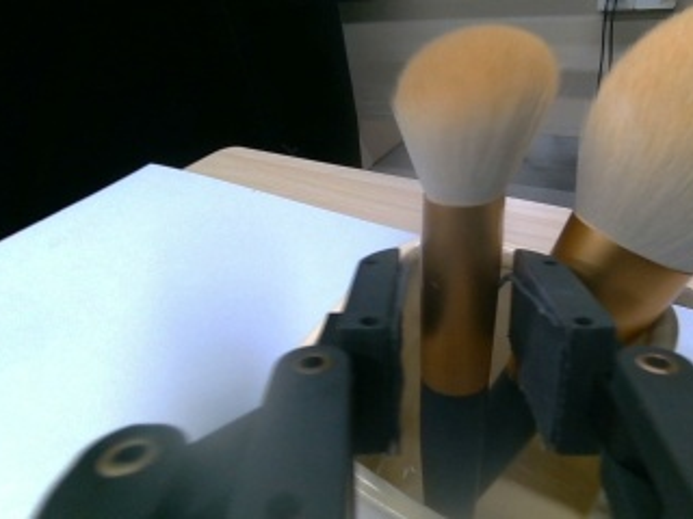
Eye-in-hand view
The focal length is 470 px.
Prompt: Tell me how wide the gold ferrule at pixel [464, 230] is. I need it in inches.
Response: 0.6 in

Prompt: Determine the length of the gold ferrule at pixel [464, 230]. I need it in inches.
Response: 1.6 in

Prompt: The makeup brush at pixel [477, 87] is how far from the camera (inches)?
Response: 3.5 in

